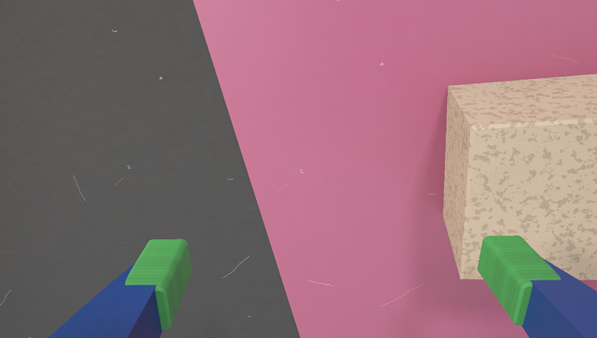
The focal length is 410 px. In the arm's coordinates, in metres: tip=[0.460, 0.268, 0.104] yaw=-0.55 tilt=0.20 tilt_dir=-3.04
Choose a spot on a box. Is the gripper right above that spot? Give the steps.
Box: pixel (524, 170)
Spot straight below the gripper: (346, 152)
Offset right in the picture ≈ 0.051 m
Offset up in the picture ≈ 0.017 m, ignoring height (the point only appears below the landing spot because of the viewpoint)
Picture right, in the arm's axes = (cos(yaw), sin(yaw)) = (cos(-0.55), sin(-0.55)) = (0.853, -0.523)
Picture up, in the arm's axes = (-sin(yaw), cos(yaw)) = (0.523, 0.853)
Move = offset right * picture right + offset up * picture up = 0.051 * (0.853, -0.523) + 0.017 * (0.523, 0.853) = (0.052, -0.012) m
New position = tip + move = (0.460, 0.268) + (0.052, -0.012) = (0.512, 0.256) m
Distance to move = sqrt(0.052^2 + (-0.012)^2) = 0.053 m
Lined up (within 0.02 m)? 0.053 >= 0.02, so no
